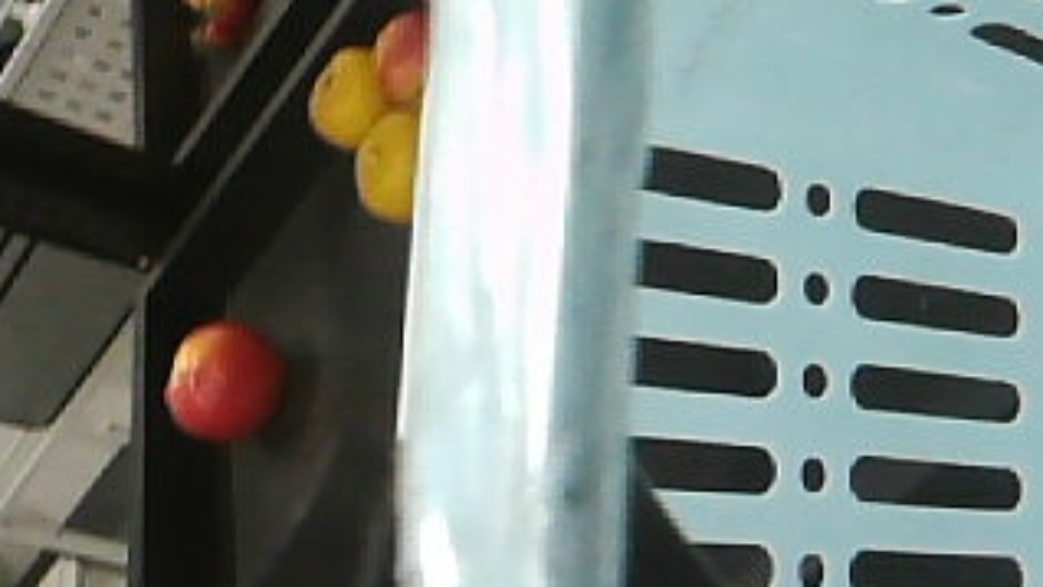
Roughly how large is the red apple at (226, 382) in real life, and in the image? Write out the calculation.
Real span ≈ 9.2 cm
Edges: (207, 440), (245, 325)
Apparent span = √((245 - 207)² + (440 - 325)²) = 121 px
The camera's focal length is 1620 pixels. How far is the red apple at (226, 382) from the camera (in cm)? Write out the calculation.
Distance = focal length · real span / apparent span = 1620 · 9.2 / 121 = 123.2 cm
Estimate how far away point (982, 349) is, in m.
0.332
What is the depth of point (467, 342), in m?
0.087
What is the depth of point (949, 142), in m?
0.317
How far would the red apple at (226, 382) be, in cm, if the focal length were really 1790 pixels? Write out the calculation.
Distance = focal length · real span / apparent span = 1790 · 9.2 / 121 = 136.1 cm
